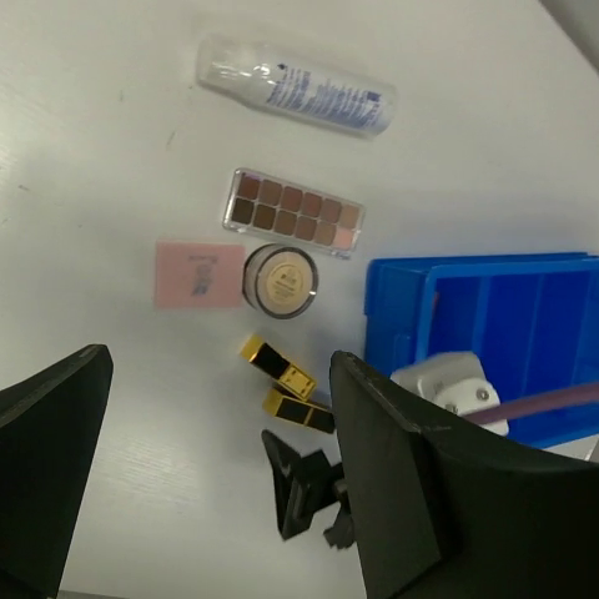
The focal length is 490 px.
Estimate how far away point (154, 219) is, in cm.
38.1
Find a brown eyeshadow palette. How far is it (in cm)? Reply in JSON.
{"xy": [268, 206], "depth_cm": 41.3}
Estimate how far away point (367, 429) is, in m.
0.108
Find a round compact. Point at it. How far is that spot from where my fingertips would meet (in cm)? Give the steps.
Where the fingertips would meet: at (216, 359), depth: about 14.9 cm
Round compact: at (280, 277), depth: about 40.8 cm
Forward = object depth - fingertip depth = 40.8 - 14.9 = 25.9 cm
Right of the fingertips: about 4.2 cm
Down from the fingertips: about -3.9 cm
Distance = sqrt(forward^2 + right^2 + down^2) = sqrt(25.9^2 + 4.2^2 + (-3.9)^2) = 26.5 cm
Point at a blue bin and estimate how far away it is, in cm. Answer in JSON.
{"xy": [545, 318], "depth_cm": 56.7}
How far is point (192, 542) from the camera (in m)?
0.458
